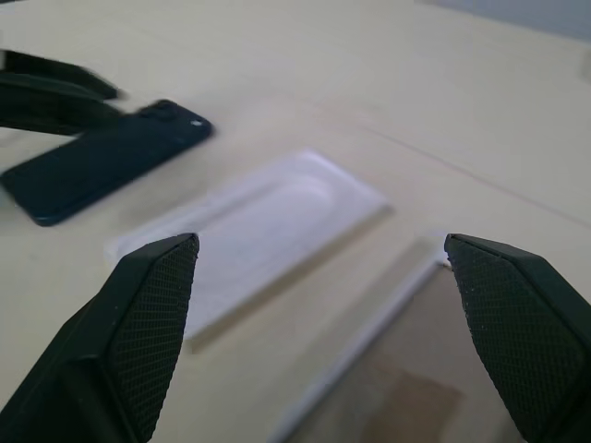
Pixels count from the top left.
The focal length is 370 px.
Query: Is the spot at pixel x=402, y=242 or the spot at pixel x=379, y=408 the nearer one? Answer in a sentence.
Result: Of the spot at pixel x=402, y=242 and the spot at pixel x=379, y=408, the one in front from the camera's view is the spot at pixel x=379, y=408.
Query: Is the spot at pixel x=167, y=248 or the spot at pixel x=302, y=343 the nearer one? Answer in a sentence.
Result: Of the spot at pixel x=167, y=248 and the spot at pixel x=302, y=343, the one in front from the camera's view is the spot at pixel x=167, y=248.
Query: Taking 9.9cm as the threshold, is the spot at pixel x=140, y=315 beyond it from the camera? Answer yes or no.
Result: No
